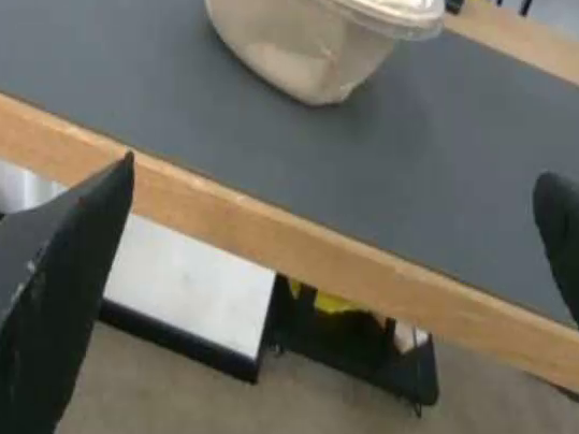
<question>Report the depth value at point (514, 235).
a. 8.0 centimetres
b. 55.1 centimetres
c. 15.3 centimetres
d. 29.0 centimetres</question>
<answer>d</answer>
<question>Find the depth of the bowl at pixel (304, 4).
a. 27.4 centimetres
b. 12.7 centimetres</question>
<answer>a</answer>
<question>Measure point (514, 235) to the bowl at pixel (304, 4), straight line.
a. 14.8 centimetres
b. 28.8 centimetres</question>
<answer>a</answer>
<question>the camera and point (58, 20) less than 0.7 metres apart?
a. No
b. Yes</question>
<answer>b</answer>
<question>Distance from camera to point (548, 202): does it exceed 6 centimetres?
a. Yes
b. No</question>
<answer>a</answer>
